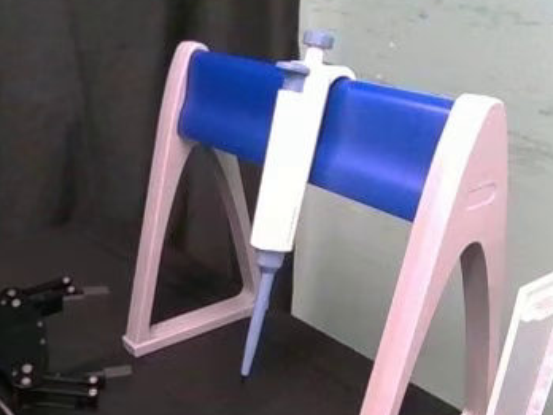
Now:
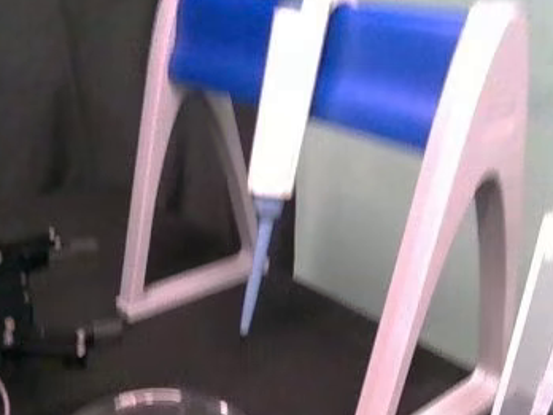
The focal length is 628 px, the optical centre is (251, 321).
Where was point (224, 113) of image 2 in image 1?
[229, 162]
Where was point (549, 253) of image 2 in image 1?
[525, 318]
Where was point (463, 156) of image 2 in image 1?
[448, 228]
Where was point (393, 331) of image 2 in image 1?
[383, 381]
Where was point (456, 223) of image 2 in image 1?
[442, 287]
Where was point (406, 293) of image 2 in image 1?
[395, 348]
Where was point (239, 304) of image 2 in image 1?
[240, 348]
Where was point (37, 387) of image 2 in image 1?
out of view
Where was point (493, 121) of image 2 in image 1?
[475, 197]
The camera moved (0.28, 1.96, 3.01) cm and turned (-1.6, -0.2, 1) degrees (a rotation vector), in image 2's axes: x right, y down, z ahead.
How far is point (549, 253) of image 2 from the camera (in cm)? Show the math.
In image 1: (525, 318)
Lens distortion: small
Corrected for the turn = (525, 318) rotated by (1.6, 0.2, -1) degrees = (528, 296)
Disparity in y = 296 - 253 = 43 px
Pixels from centre = 296 - 321 = -25 px
Depth = (focal length * move down - pixels from centre * move ahead) / disparity = (628 * 1.96 - (-25) * 3.01) / 43 = (1230.88 - (-75.25)) / 43 = 1306.13 / 43 = 30.4 cm
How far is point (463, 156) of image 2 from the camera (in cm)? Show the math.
In image 1: (448, 228)
Lens distortion: small
Corrected for the turn = (448, 228) rotated by (1.6, 0.2, -1) degrees = (450, 206)
Disparity in y = 206 - 156 = 50 px
Pixels from centre = 206 - 321 = -115 px
Depth = (focal length * move down - pixels from centre * move ahead) / disparity = (628 * 1.96 - (-115) * 3.01) / 50 = (1230.88 - (-346.15)) / 50 = 1577.03 / 50 = 31.5 cm
